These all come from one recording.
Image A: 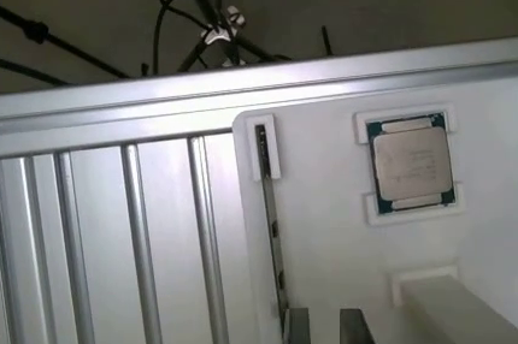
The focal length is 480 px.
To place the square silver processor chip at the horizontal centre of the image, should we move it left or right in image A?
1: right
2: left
2: left
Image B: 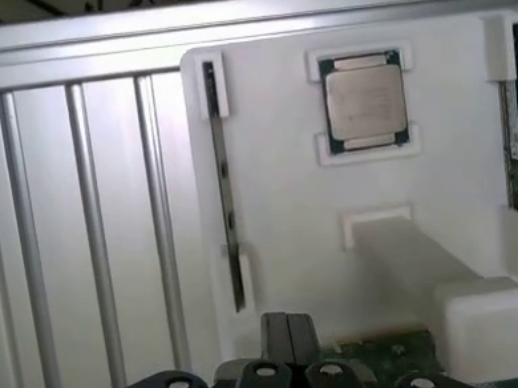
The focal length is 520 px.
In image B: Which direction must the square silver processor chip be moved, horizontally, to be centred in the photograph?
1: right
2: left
2: left
